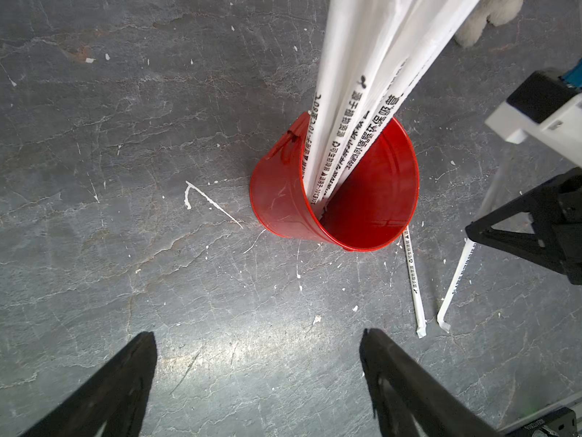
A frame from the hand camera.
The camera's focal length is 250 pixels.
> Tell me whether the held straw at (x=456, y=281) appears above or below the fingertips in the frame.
Above.
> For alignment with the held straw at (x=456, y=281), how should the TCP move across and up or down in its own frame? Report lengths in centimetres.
27.1 cm right / 14.8 cm down.
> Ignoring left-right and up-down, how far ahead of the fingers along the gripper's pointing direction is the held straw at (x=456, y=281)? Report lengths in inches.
7.7 in.
